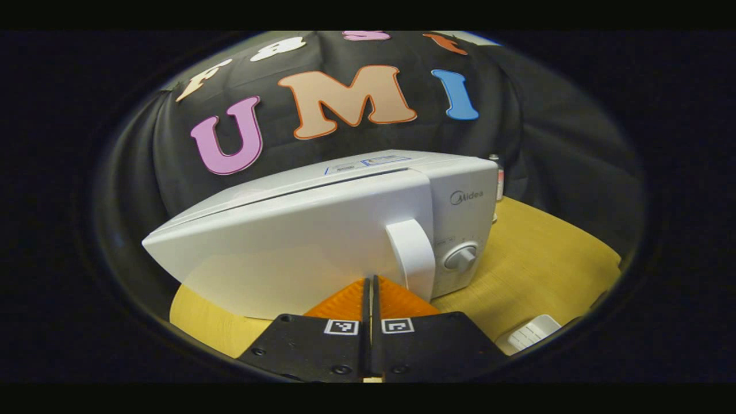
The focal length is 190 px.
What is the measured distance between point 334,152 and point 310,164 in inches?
3.16

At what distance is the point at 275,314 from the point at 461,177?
0.828 ft

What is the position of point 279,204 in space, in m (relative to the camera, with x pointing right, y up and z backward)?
(-0.058, 0.005, -0.110)

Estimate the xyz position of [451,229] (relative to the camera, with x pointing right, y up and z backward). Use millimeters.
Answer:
(71, -18, -146)

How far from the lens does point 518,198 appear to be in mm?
702

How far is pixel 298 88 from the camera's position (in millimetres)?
384

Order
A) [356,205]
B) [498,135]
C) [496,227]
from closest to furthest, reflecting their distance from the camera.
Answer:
1. [356,205]
2. [496,227]
3. [498,135]

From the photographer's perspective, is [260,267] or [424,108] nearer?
[260,267]

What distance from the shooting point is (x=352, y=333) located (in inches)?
2.43

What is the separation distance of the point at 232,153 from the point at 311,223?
0.538m

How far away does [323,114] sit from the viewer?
44.0 cm

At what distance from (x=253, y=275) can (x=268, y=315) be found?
0.098 m

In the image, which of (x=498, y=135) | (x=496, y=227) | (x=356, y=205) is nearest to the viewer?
(x=356, y=205)

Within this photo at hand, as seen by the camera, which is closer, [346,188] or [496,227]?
[346,188]

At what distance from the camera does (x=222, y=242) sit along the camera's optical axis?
0.109 meters

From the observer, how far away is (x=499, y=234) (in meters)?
0.338

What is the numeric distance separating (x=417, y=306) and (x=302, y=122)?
534mm

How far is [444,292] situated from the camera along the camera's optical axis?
0.216m

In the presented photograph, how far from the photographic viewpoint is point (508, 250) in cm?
28.2

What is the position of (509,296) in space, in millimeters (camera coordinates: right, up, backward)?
(216, -148, -189)

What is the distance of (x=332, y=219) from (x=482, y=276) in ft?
0.921

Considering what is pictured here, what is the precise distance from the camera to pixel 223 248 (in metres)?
0.112
